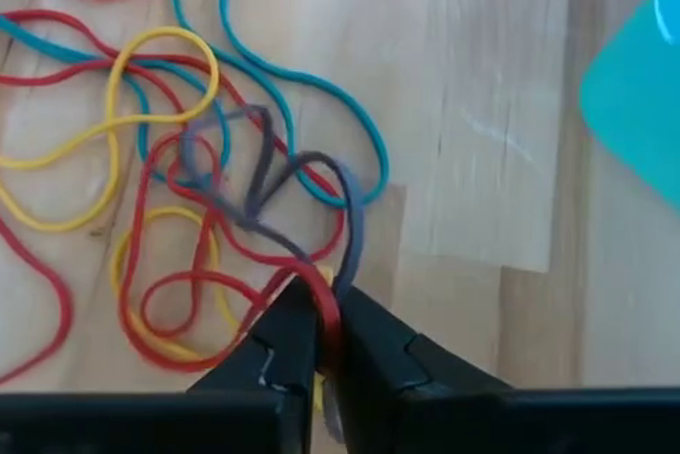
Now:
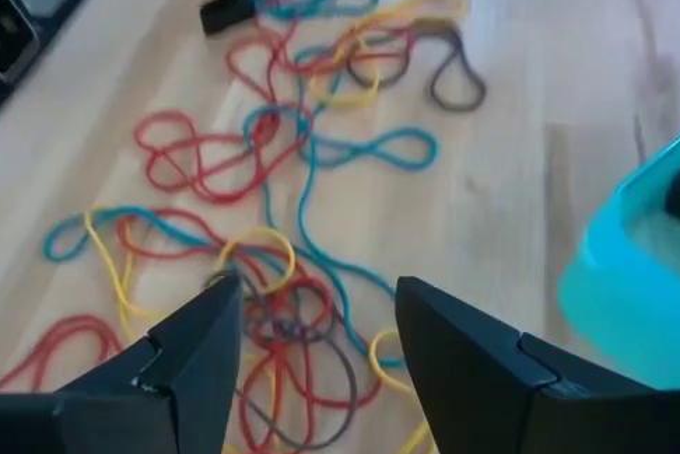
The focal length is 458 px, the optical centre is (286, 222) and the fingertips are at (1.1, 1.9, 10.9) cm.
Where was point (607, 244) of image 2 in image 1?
out of view
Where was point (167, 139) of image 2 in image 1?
out of view
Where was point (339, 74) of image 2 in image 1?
out of view
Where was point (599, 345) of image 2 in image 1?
[636, 170]
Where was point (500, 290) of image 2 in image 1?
[502, 97]
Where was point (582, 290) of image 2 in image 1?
[623, 86]
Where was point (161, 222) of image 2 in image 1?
[22, 31]
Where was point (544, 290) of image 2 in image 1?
[562, 96]
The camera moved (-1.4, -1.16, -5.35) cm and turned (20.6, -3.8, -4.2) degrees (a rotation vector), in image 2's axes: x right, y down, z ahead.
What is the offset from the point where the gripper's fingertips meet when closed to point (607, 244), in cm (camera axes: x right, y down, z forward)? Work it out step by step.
Same point in image 1: out of view, so can't triangulate
Depth: about 14.4 cm
Right of the camera: about 10.3 cm
Down from the camera: about 0.7 cm
From the fingertips = (right, down, depth) - fingertips = (10.3, 0.7, 14.4) - (1.1, 1.9, 10.9) = (9.2, -1.2, 3.5) cm
Would the fingertips close on that exact spot? no
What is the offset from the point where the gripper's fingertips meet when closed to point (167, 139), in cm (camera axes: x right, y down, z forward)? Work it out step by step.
Same point in image 1: out of view, so can't triangulate
Depth: about 25.8 cm
Right of the camera = (x - centre x) * depth / focal length = (167 - 286) * 25.8 / 458 = -6.7 cm
Down from the camera = (y - centre y) * depth / focal length = (139 - 222) * 25.8 / 458 = -4.7 cm
From the fingertips = (right, down, depth) - fingertips = (-6.7, -4.7, 25.8) - (1.1, 1.9, 10.9) = (-7.8, -6.6, 14.9) cm
Would the fingertips close on that exact spot? no
